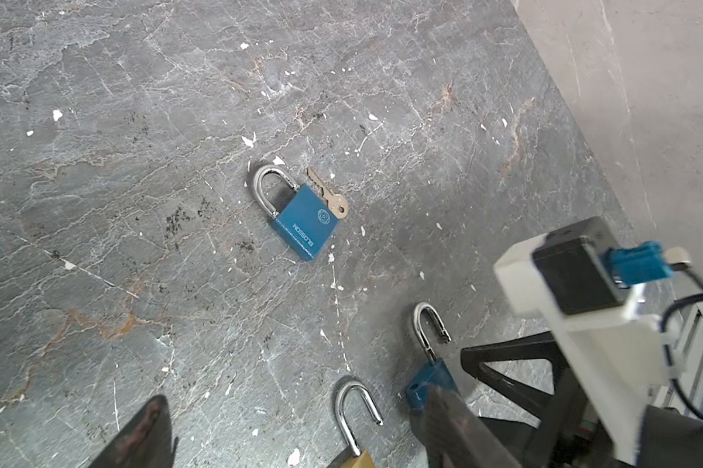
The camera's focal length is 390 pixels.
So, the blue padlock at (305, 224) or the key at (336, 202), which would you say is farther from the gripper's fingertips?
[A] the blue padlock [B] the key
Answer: [B]
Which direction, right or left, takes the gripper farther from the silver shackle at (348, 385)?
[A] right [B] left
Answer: [B]
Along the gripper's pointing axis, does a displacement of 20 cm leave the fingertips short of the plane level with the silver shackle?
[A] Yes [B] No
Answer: [B]
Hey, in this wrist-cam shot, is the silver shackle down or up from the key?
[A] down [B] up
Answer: [A]
